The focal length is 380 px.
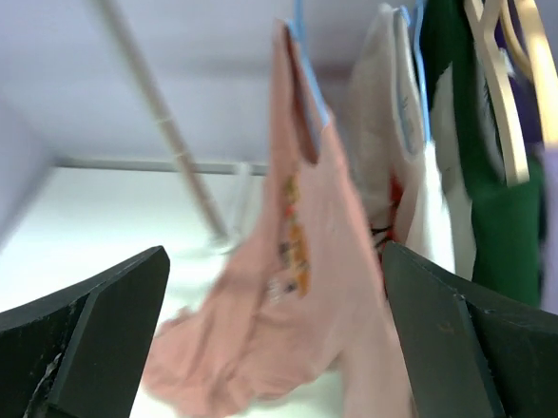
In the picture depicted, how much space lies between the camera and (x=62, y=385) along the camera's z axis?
8.2cm

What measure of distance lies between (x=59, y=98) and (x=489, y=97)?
81.2 cm

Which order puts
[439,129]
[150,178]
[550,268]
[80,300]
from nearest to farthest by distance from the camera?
[80,300]
[550,268]
[439,129]
[150,178]

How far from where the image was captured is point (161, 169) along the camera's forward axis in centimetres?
85.9

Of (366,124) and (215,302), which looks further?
(215,302)

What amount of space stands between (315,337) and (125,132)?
2.005 ft

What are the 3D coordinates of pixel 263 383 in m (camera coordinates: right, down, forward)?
(-0.021, 0.246, 0.531)

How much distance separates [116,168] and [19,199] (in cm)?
22.1

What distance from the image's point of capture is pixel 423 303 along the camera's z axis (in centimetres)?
10.7

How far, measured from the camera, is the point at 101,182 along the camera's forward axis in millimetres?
874

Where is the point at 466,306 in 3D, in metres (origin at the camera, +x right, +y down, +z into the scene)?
(0.042, 0.022, 0.084)

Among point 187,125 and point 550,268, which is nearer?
point 550,268

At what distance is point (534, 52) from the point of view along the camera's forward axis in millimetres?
227

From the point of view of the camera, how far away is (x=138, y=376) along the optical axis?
12.2 centimetres

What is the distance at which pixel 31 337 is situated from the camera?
73mm

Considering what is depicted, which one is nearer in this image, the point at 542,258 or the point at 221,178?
the point at 542,258

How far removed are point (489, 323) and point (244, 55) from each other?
1.991ft

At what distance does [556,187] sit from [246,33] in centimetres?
49.3

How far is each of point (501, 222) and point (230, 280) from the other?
48.6 centimetres

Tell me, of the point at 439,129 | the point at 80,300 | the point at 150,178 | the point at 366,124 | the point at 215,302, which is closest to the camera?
the point at 80,300

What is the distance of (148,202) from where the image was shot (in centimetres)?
80.6

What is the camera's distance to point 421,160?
256 millimetres

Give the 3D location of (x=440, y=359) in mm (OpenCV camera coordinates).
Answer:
(42, 39, 95)
